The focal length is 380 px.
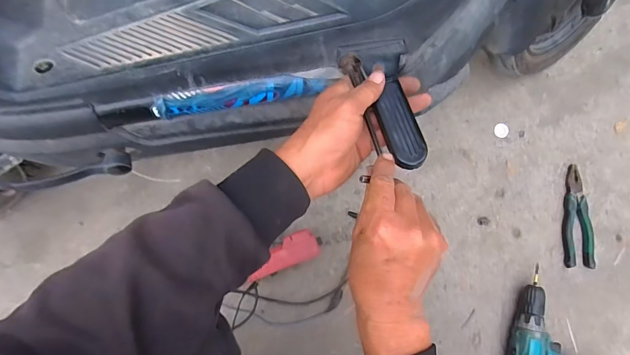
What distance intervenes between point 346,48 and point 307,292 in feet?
1.419

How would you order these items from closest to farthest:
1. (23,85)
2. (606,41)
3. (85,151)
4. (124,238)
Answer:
1. (124,238)
2. (23,85)
3. (85,151)
4. (606,41)

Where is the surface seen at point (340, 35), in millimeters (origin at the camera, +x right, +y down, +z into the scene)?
(28, -141, 380)

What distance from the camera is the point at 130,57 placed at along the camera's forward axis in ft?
1.219

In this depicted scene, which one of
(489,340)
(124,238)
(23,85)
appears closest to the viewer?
(124,238)

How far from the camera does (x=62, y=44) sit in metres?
0.382

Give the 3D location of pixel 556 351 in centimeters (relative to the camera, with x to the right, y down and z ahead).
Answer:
(41.1, 29.6, 58.9)

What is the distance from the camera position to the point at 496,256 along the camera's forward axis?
0.653m

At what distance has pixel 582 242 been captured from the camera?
2.095ft

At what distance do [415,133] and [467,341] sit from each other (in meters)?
0.468

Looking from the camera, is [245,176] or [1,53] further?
[1,53]

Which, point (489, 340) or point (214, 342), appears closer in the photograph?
point (214, 342)

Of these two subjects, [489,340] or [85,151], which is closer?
[85,151]

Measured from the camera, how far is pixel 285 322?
65.7cm

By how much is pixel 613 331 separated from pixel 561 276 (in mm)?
135

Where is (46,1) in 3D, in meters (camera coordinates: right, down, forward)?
(-0.252, -0.169, 0.406)

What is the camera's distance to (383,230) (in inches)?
10.97

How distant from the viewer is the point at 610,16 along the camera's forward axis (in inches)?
27.90

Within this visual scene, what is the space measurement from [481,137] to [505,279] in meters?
0.269

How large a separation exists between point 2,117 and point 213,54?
0.613 ft

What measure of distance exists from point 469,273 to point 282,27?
52.4 cm

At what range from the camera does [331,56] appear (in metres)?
0.396

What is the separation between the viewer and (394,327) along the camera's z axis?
0.304 m
